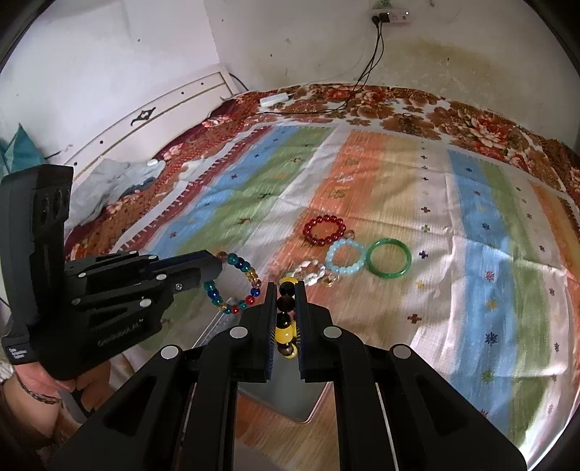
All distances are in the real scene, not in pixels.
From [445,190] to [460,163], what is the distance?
179 millimetres

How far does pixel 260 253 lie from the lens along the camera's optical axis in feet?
1.22

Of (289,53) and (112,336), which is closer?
(112,336)

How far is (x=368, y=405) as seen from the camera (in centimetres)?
4.2

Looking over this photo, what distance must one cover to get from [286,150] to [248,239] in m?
0.34

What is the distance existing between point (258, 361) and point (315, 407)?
0.14 metres

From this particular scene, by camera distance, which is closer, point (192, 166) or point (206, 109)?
point (192, 166)

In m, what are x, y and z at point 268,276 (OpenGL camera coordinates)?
(-0.031, -0.060, -0.339)

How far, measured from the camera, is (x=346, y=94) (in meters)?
0.83

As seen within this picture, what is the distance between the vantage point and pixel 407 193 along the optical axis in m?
0.41

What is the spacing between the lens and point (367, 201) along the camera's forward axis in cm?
42.0

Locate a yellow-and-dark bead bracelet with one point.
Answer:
(285, 326)

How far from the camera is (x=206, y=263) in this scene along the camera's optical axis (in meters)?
0.15

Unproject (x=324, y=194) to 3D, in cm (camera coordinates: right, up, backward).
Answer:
(7.3, 8.9, -45.4)

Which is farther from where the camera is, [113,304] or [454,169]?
[454,169]

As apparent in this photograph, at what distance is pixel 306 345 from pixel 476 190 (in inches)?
22.32

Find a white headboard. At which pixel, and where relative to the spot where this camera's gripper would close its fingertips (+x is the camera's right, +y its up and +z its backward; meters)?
(163, 112), offset (-0.600, 0.632, -0.686)

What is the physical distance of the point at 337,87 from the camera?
2.847 feet

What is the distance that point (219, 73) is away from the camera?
1004 millimetres
